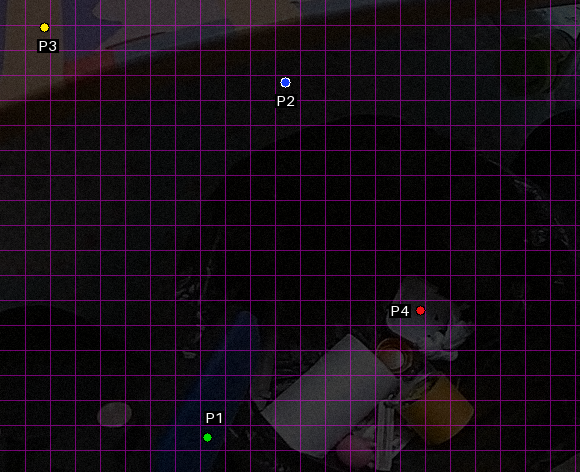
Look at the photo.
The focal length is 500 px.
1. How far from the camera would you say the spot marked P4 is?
40.7 cm
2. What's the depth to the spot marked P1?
9.1 cm
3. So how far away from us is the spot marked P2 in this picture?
48.1 cm
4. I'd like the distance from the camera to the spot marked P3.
16.6 cm
